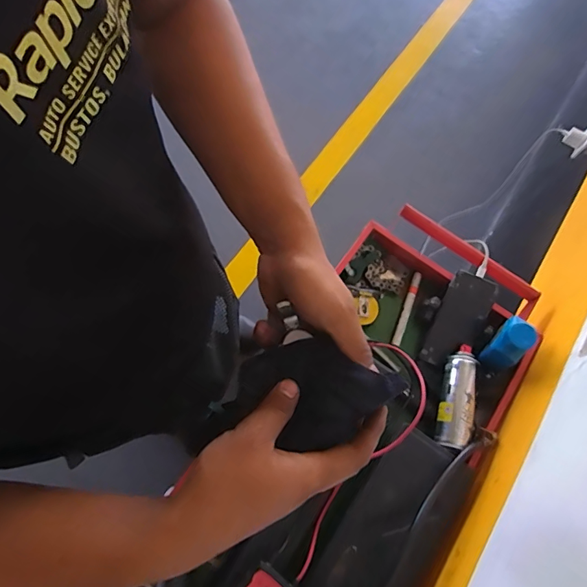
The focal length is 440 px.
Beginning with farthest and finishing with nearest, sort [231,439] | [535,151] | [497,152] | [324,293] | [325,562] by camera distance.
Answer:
1. [497,152]
2. [535,151]
3. [325,562]
4. [324,293]
5. [231,439]

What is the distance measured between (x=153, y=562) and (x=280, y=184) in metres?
0.273

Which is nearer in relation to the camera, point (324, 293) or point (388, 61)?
point (324, 293)

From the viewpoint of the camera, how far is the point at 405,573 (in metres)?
0.569

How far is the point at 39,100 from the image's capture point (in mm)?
187

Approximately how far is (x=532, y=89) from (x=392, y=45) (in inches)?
24.34

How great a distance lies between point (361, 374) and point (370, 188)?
5.448ft

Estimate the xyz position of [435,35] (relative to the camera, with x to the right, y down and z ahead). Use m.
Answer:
(0.614, -1.118, 1.901)

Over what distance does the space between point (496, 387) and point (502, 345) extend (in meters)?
0.077

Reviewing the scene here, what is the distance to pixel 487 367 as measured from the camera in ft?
2.307

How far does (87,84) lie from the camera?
206mm

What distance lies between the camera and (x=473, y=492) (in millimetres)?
617

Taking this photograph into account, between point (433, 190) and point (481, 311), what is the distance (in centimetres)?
113.5

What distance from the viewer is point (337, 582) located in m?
0.561

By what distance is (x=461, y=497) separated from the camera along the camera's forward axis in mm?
599

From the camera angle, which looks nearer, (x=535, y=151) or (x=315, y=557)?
(x=315, y=557)

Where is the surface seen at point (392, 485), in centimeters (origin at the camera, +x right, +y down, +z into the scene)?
(13.5, 26.2, 59.7)

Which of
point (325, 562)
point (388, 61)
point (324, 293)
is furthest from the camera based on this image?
point (388, 61)

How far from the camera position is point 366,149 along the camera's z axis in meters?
1.883

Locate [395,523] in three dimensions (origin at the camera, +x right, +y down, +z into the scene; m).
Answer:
(0.136, 0.306, 0.584)

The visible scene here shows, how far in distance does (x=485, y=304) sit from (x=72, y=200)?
63.8 cm

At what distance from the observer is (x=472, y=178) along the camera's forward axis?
169.6cm

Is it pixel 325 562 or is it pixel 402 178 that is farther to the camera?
pixel 402 178
